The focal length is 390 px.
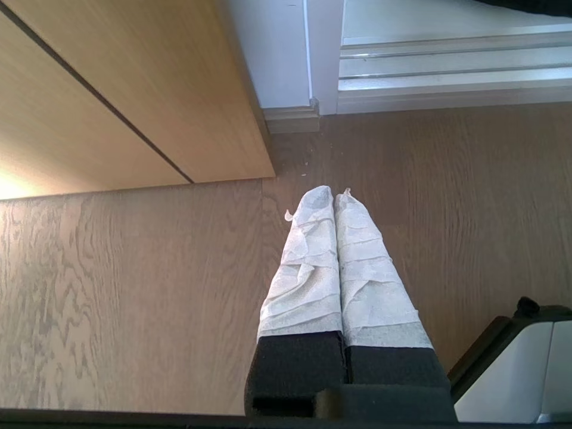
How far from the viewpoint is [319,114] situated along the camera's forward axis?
2.418 ft

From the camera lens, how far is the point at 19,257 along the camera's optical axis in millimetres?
750

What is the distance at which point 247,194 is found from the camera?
2.484 ft

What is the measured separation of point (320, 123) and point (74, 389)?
67.5 cm

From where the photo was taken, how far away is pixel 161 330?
0.705m

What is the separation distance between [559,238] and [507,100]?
10.96 inches

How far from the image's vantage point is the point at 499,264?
0.701m

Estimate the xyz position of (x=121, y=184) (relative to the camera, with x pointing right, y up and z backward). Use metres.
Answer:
(-0.303, 0.055, -0.720)

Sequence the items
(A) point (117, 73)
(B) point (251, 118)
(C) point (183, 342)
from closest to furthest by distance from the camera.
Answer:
(A) point (117, 73) → (B) point (251, 118) → (C) point (183, 342)

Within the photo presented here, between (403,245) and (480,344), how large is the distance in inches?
10.26

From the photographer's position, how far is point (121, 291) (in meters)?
0.723

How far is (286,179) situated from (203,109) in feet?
1.011

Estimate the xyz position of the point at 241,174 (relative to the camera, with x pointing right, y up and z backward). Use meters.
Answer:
(-0.082, 0.074, -0.718)

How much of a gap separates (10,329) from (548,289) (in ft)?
3.251

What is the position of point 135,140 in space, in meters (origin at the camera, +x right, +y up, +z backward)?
(-0.209, 0.102, -0.543)

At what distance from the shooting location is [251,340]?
693mm

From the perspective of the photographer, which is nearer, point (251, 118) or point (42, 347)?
point (251, 118)

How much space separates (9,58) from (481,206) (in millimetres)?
733

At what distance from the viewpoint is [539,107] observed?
0.759 m

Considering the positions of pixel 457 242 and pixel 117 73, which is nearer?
pixel 117 73

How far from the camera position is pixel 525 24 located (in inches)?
28.08

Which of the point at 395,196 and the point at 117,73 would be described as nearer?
the point at 117,73

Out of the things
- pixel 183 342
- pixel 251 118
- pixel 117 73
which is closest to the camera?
pixel 117 73
